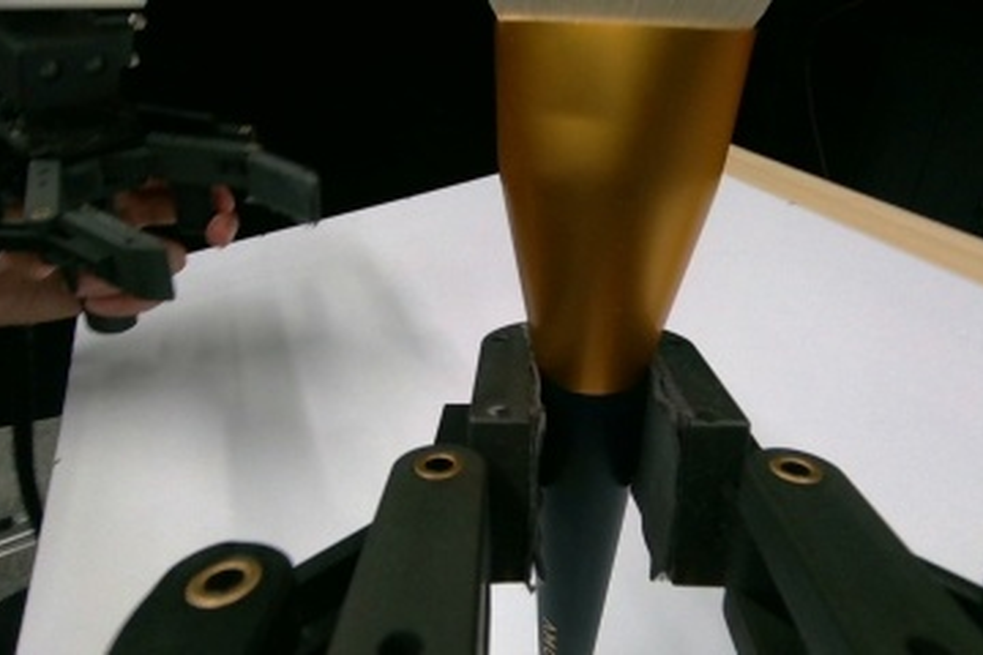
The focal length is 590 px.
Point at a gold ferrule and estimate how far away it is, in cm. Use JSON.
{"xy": [618, 91], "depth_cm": 5.7}
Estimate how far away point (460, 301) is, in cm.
38.3
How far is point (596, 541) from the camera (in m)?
0.097
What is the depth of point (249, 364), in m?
0.349
